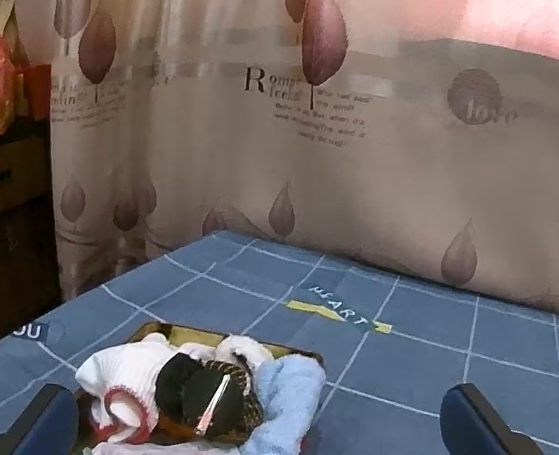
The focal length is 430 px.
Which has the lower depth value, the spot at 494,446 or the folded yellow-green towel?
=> This photo doesn't show any folded yellow-green towel.
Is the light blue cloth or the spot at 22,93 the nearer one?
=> the light blue cloth
